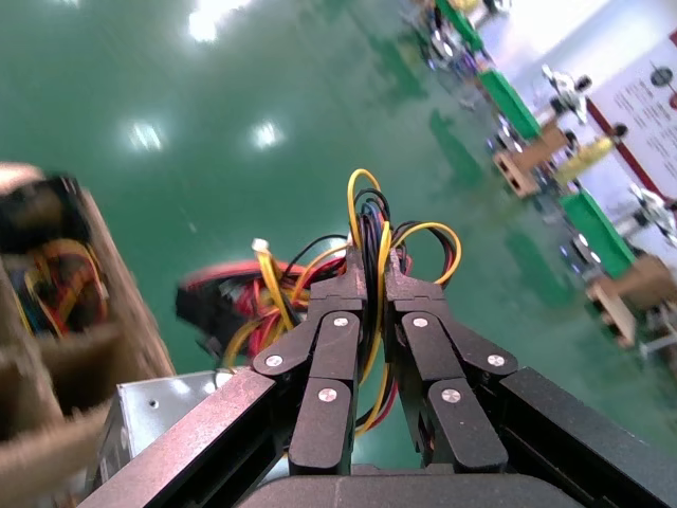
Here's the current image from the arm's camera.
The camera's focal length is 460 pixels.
The 3D distance between point (86, 354) and point (89, 457) comes to 10.0 cm.
The estimated depth of point (105, 262) from the camera is 49.0 cm.
For point (5, 271) versus point (88, 238), the deeper object is point (88, 238).
